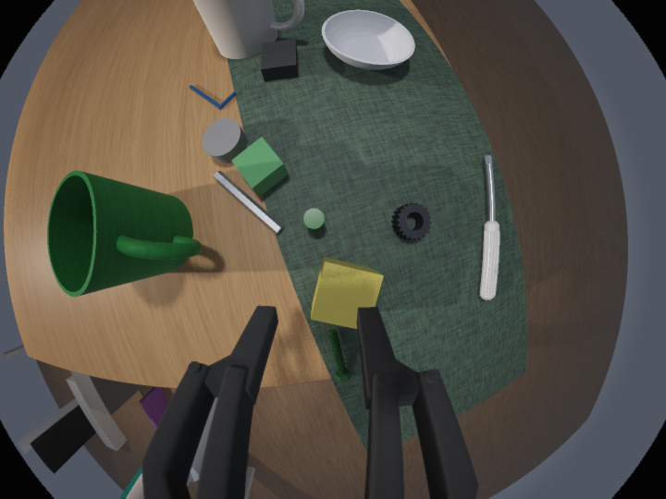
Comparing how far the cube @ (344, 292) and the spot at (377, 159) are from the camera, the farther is the spot at (377, 159).
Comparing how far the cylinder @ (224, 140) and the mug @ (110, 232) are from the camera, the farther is the cylinder.
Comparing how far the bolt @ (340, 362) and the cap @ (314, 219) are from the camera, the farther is the bolt.
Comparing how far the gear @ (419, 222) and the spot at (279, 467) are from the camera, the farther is the spot at (279, 467).
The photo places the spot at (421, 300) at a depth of 205 mm.
